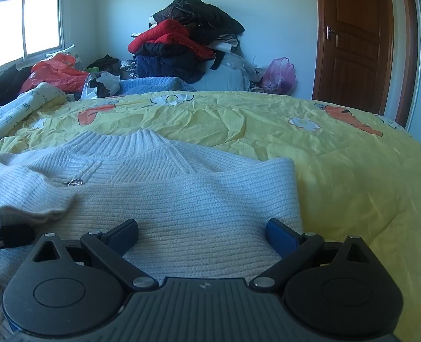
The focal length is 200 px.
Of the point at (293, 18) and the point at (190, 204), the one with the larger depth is the point at (293, 18).
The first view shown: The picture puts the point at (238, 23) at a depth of 1.62 metres.
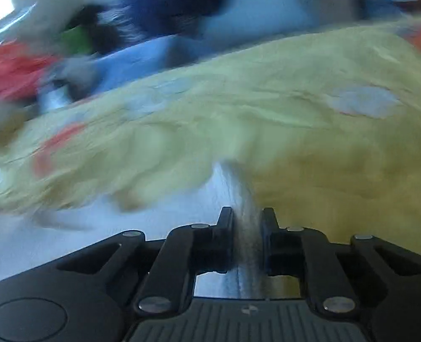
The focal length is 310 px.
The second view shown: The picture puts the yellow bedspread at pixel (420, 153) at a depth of 0.19 metres.
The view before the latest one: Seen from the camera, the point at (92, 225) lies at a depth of 0.14 metres.
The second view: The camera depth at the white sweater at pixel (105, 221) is 0.26 metres.
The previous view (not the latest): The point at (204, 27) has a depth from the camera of 1.42 metres.
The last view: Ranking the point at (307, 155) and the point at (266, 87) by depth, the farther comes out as the point at (266, 87).
